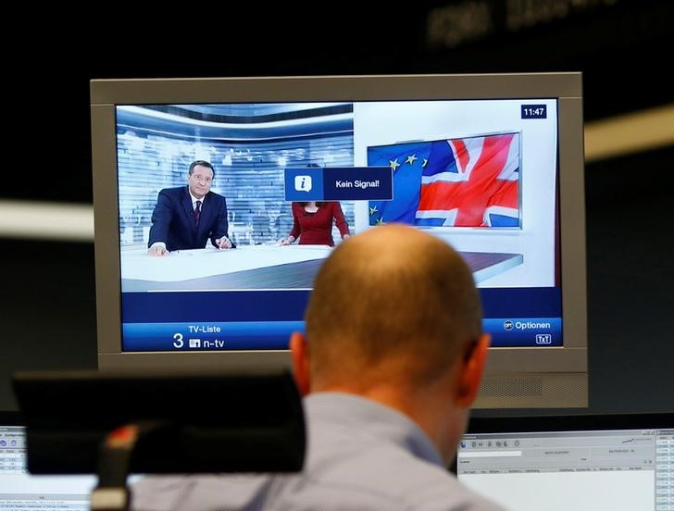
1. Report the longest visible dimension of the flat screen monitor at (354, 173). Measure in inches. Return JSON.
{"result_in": 26.2}
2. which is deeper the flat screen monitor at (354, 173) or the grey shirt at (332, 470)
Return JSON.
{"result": "flat screen monitor"}
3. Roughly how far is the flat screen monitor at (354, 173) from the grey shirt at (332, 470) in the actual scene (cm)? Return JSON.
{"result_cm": 69.9}
